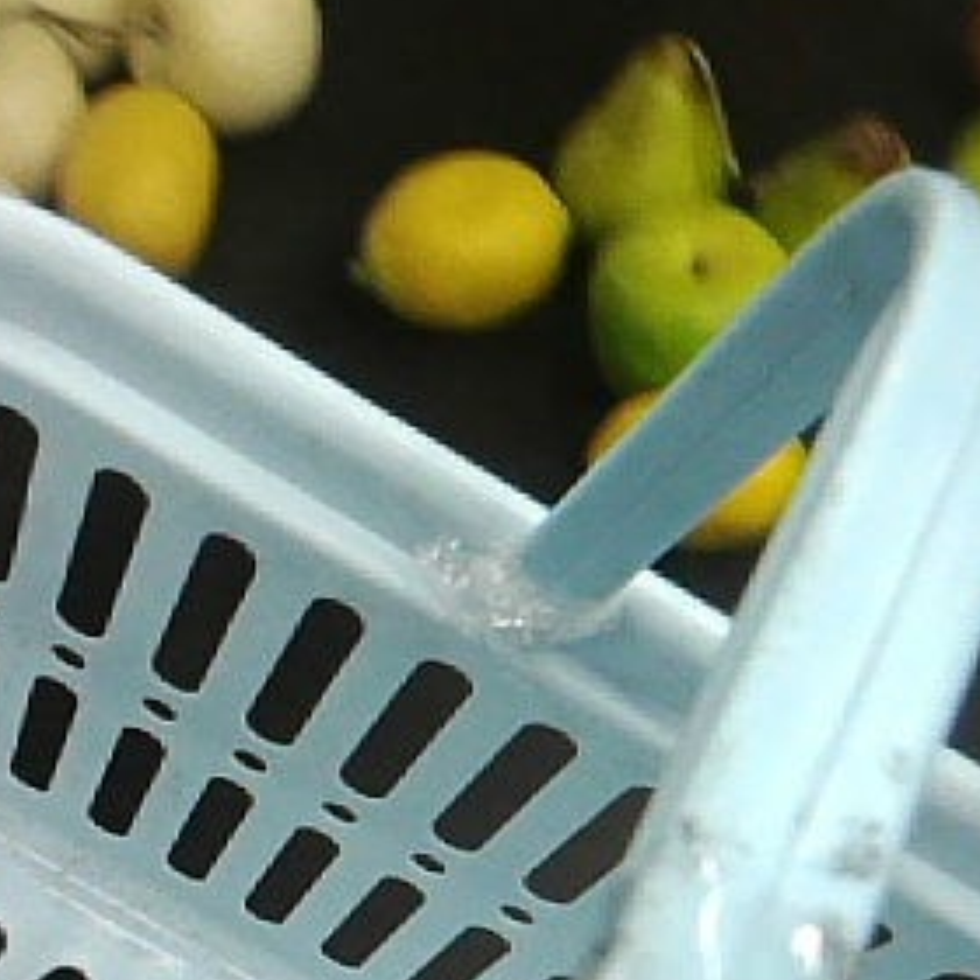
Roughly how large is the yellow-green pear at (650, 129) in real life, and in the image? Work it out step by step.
Actual size ≈ 6.8 cm
Endpoints: (553, 160), (720, 108)
Apparent size = √((720 − 553)² + (160 − 108)²) = 175 px
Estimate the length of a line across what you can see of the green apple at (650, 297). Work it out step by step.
Actual size ≈ 7.4 cm
Endpoints: (596, 352), (737, 211)
Apparent size = √((737 − 596)² + (352 − 211)²) = 199 px
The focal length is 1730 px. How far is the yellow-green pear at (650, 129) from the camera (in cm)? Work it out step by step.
Depth = focal length × actual size / apparent size = 1730 × 6.8 / 175 = 67.2 cm
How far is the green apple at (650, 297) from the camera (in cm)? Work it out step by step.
Depth = focal length × actual size / apparent size = 1730 × 7.4 / 199 = 64.3 cm
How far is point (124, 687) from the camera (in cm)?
28.3
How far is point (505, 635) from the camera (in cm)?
22.1
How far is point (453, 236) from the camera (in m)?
0.66
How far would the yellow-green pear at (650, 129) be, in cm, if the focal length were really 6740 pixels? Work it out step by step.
Depth = focal length × actual size / apparent size = 6740 × 6.8 / 175 = 261.9 cm
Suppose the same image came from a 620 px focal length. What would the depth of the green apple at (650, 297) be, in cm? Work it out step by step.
Depth = focal length × actual size / apparent size = 620 × 7.4 / 199 = 23.1 cm
